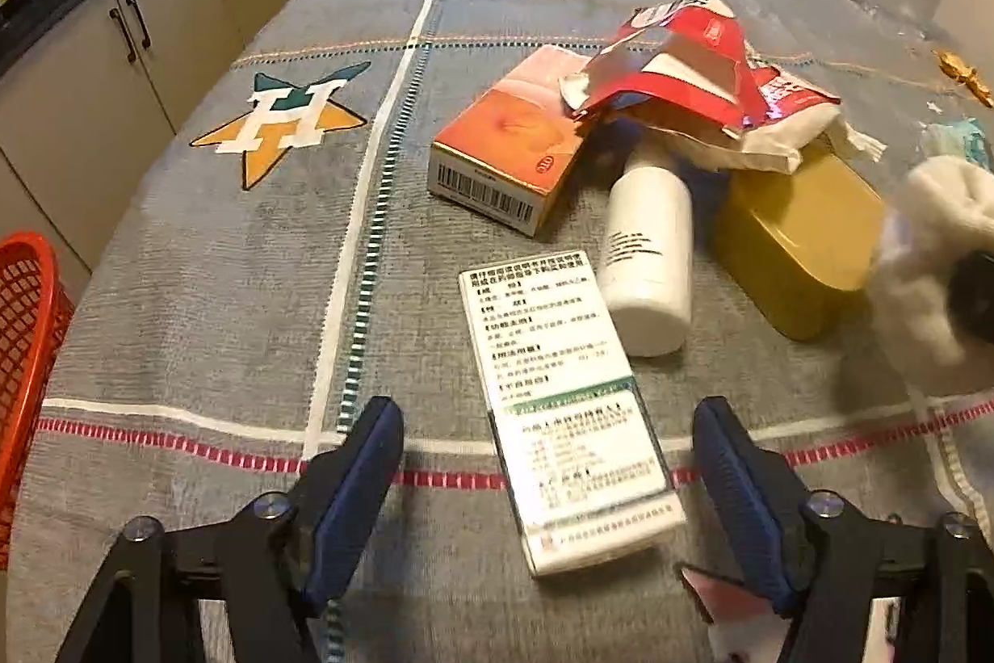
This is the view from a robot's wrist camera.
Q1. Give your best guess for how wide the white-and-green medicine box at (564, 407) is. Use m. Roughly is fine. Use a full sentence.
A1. The white-and-green medicine box at (564, 407) is approximately 0.03 metres in width.

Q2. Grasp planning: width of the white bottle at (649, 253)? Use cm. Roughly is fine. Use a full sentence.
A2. Side to side, the width of the white bottle at (649, 253) is about 3 centimetres.

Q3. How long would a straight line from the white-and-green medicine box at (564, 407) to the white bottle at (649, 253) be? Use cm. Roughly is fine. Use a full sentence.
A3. As the crow flies, the white-and-green medicine box at (564, 407) to the white bottle at (649, 253) is 6 centimetres.

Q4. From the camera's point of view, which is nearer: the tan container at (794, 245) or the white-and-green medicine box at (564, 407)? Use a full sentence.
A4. Of the tan container at (794, 245) and the white-and-green medicine box at (564, 407), nearest the camera position is the white-and-green medicine box.

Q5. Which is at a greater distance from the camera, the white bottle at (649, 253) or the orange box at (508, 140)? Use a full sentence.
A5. Of the white bottle at (649, 253) and the orange box at (508, 140), the camera is farther from the orange box.

